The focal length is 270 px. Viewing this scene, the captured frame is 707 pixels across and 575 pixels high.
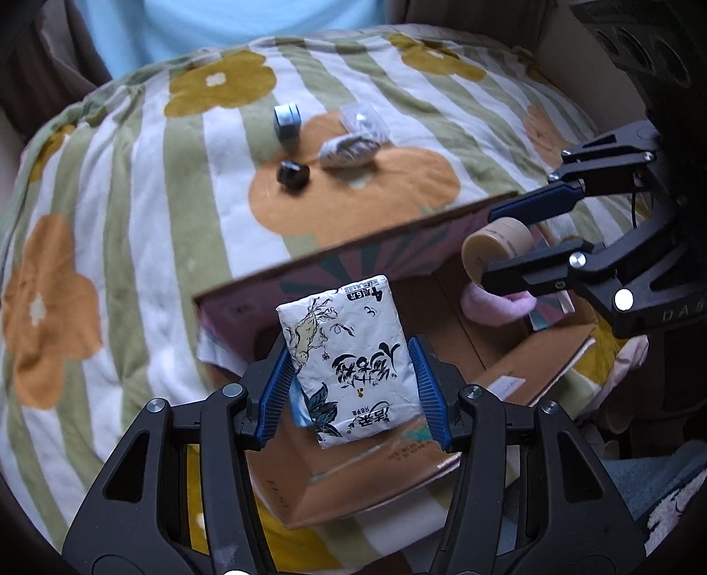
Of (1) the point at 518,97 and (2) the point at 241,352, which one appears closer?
(2) the point at 241,352

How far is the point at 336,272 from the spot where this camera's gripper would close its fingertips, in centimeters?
9.7

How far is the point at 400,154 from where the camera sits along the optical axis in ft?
1.22

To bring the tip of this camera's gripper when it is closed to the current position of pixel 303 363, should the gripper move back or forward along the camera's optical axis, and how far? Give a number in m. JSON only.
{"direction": "back", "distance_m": 0.032}

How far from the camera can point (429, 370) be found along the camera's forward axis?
0.09 meters

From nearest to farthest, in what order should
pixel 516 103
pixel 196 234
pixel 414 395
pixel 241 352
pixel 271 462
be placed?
pixel 414 395 < pixel 271 462 < pixel 241 352 < pixel 196 234 < pixel 516 103

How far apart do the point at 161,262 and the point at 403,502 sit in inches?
14.64

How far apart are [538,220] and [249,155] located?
1.233 ft

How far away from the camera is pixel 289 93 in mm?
419

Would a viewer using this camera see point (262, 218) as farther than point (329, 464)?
Yes

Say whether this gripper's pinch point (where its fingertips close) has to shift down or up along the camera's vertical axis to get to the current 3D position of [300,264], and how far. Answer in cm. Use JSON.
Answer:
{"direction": "up", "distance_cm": 3.9}

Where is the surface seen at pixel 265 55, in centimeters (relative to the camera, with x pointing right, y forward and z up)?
(-21.0, 47.1, 50.8)

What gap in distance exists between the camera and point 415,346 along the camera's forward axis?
0.10 meters

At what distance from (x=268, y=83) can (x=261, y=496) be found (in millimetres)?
607

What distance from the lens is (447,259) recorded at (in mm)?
307

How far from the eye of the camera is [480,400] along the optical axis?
0.07 m

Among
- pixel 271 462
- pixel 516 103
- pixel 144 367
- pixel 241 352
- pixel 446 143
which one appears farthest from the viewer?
pixel 516 103

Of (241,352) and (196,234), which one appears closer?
(241,352)

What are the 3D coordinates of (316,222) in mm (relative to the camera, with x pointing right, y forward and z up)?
(-44, 311, 55)

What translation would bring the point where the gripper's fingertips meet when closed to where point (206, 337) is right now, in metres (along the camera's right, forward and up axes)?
(-0.099, 0.028, -0.010)

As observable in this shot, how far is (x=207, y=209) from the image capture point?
31.9cm

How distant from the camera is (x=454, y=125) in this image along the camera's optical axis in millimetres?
409

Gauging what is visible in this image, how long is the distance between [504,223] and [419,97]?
0.47 m

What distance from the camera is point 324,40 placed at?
0.55 m

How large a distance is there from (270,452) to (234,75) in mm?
639

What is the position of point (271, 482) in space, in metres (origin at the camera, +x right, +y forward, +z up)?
(-0.055, 0.134, -0.140)

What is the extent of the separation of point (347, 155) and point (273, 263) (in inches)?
6.43
